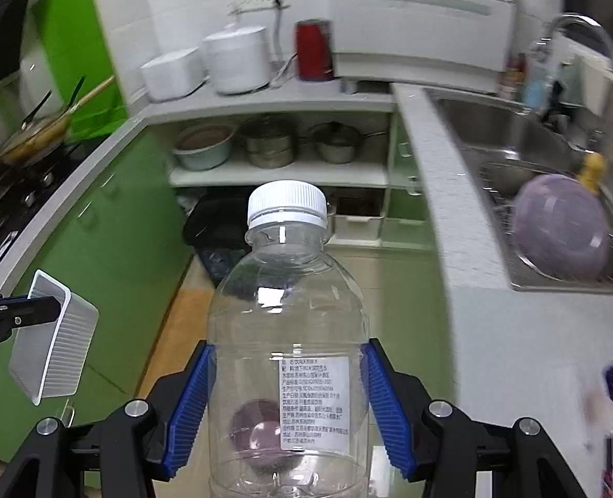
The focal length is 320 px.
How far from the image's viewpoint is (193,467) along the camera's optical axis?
87.0cm

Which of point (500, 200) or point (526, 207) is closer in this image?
point (526, 207)

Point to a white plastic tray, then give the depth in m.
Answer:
(62, 347), 0.159 m

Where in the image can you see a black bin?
[215, 238]

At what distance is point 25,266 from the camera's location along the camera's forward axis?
0.555m

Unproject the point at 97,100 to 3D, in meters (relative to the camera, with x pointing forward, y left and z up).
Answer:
(0.989, 0.828, 0.620)

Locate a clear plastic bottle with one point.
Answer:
(286, 374)

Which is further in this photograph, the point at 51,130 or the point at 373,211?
the point at 373,211

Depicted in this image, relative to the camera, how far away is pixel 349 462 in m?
0.087

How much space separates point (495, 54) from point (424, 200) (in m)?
0.665

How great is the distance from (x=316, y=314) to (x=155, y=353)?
52.87 inches

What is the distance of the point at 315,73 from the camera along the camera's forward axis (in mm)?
1052

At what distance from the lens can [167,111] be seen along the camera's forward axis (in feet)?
3.399

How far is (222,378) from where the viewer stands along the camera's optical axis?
97mm

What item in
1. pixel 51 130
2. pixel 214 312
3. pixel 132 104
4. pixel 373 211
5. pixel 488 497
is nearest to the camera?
pixel 214 312

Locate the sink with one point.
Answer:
(540, 160)

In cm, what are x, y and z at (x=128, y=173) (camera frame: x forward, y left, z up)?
(98.8, 62.4, 27.6)

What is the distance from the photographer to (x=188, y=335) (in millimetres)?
1263

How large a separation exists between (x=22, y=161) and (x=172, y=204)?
70.9 centimetres

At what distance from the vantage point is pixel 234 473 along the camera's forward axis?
0.267ft

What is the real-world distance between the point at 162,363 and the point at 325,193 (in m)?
1.061
